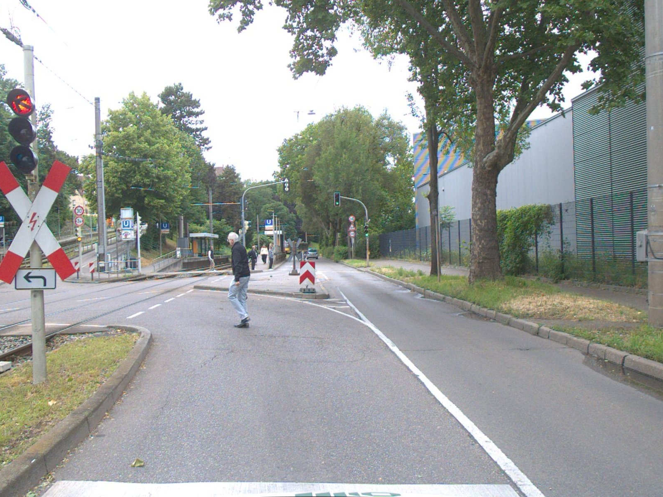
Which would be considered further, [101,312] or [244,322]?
[101,312]

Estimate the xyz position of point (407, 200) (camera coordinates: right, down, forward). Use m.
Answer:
(8.93, -5.47, 79.47)

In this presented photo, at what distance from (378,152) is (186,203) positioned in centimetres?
2118

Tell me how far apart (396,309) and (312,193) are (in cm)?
5937

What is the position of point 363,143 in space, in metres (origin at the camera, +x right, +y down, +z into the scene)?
(3.30, -10.37, 69.17)

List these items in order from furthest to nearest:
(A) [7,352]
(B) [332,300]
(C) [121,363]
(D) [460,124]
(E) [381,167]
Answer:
(E) [381,167], (D) [460,124], (B) [332,300], (A) [7,352], (C) [121,363]

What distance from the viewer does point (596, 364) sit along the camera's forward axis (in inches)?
373

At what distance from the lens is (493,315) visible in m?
15.9

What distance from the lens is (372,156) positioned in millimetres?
69213

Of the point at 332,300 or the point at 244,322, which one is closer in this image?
the point at 244,322

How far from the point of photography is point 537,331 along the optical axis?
506 inches

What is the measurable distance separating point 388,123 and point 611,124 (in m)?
49.0

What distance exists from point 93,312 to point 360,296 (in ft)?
29.5

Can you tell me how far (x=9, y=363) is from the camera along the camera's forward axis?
30.2 ft

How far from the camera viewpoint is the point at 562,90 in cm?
1894

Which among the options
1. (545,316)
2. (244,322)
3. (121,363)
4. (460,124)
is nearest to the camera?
(121,363)

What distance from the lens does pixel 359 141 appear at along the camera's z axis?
2706 inches

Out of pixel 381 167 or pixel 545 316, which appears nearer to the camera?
pixel 545 316

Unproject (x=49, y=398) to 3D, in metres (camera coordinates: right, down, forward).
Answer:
(-2.66, 1.35, 6.25)

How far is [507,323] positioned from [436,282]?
9869 millimetres

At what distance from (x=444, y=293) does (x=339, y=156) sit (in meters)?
48.6

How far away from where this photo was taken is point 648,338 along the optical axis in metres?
9.49

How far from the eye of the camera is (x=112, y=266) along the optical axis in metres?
46.4
